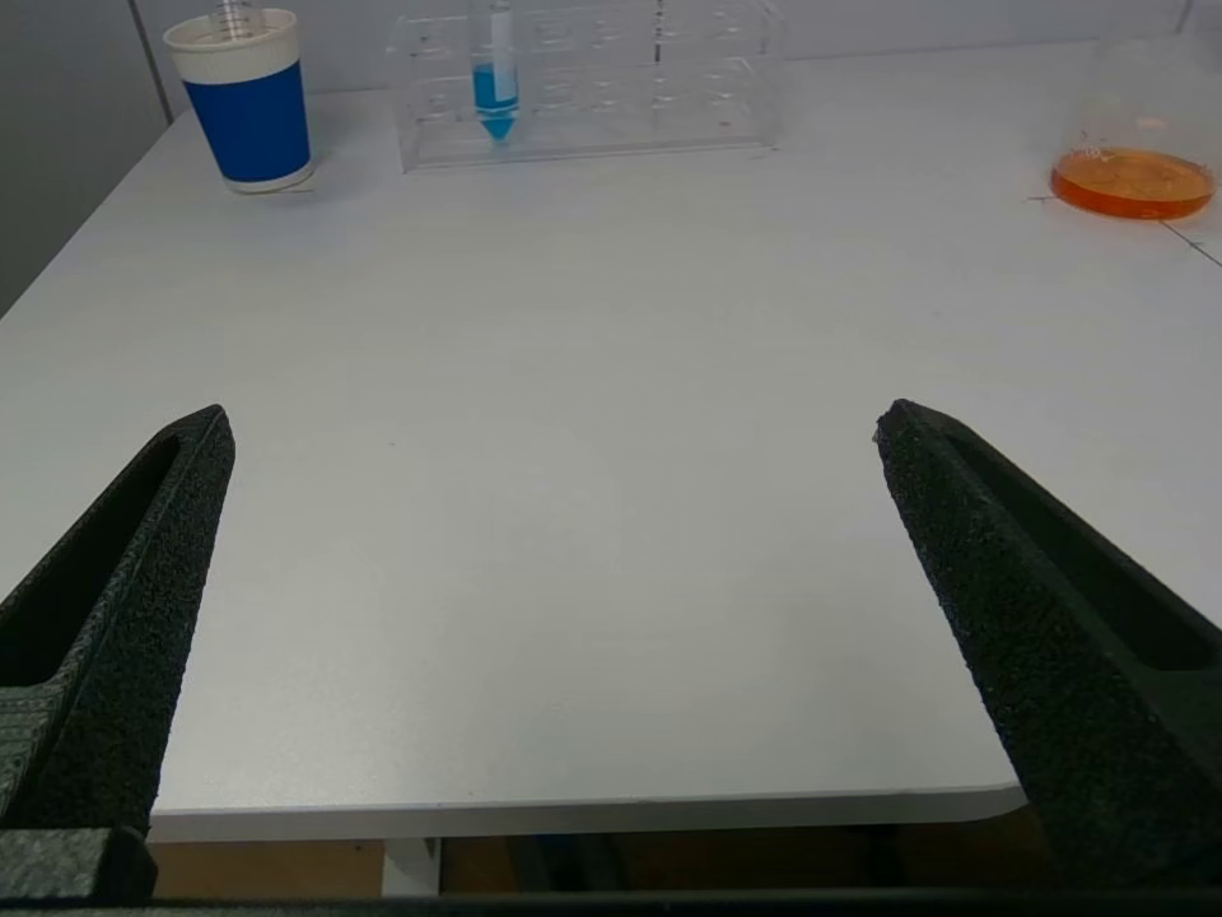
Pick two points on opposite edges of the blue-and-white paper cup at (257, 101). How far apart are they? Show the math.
Actual size ≈ 6.4 cm
Edge pixels: (195, 108), (304, 96)
Size in pixels = sqrt((304 - 195)^2 + (108 - 96)^2) = 110 px
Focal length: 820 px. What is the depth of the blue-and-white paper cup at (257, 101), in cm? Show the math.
Distance from the camera = focal length * actual size / size in pixels = 820 * 6.4 / 110 = 47.7 cm
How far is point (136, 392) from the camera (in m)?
0.37
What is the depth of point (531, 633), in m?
0.25
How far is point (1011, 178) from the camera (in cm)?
45.6
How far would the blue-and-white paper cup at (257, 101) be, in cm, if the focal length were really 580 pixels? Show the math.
Distance from the camera = focal length * actual size / size in pixels = 580 * 6.4 / 110 = 33.7 cm
